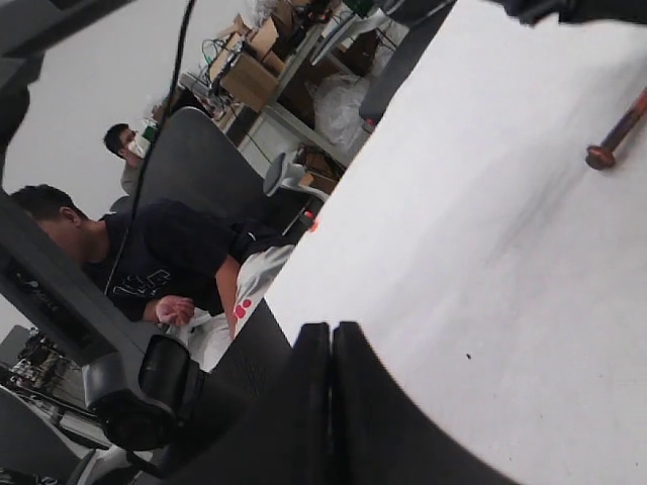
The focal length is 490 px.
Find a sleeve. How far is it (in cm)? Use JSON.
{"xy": [185, 237], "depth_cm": 135.9}
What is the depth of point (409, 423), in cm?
7.5
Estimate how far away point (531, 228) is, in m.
0.365
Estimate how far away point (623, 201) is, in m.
0.314
